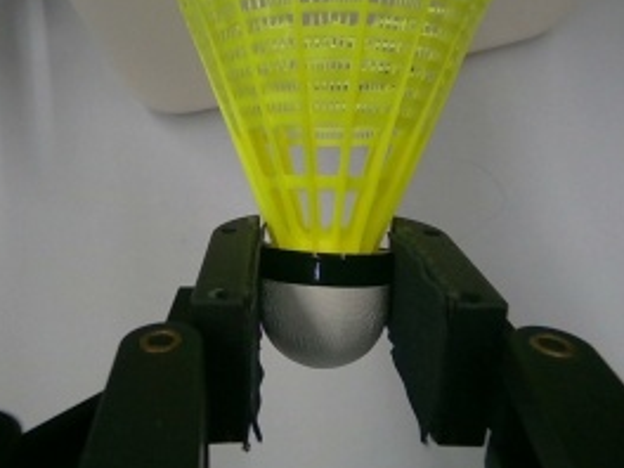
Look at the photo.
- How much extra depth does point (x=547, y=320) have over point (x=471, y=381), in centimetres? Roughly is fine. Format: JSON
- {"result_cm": 17}
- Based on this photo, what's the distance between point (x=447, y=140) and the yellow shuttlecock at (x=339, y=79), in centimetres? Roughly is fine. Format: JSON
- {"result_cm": 21}
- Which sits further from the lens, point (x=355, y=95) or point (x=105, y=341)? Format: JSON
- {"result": "point (x=105, y=341)"}
